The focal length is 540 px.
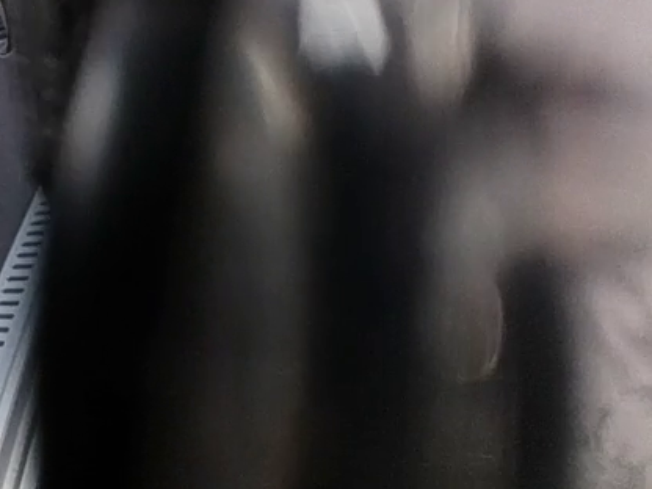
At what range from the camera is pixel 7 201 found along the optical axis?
39.1 centimetres

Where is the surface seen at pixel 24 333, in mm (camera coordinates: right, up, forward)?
(-191, -60, 306)

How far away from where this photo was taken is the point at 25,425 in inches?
10.33

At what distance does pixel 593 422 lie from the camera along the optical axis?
10.07 inches

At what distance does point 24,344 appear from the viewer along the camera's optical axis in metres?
0.299

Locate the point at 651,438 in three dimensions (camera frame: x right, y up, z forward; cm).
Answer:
(17.7, -10.5, 24.5)

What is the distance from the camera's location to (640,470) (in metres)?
0.234

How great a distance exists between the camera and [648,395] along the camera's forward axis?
0.858 ft

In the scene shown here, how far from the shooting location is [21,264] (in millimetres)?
346

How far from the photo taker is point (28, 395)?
27.5 centimetres

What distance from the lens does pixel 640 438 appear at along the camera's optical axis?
246 mm
